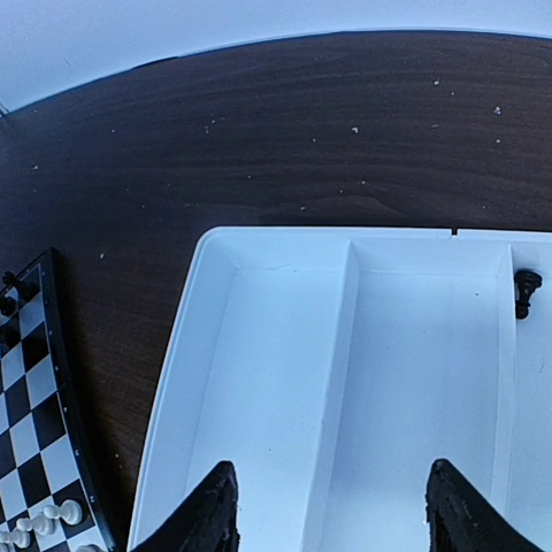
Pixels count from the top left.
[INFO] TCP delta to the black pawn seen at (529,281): 10.5 cm right, 0.8 cm up, 10.7 cm forward
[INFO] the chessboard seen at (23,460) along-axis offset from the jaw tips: 6.1 cm
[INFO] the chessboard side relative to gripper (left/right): left
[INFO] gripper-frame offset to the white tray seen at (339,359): 0.5 cm right, 2.8 cm down, 9.4 cm forward
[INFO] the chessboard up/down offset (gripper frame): 11.1 cm down
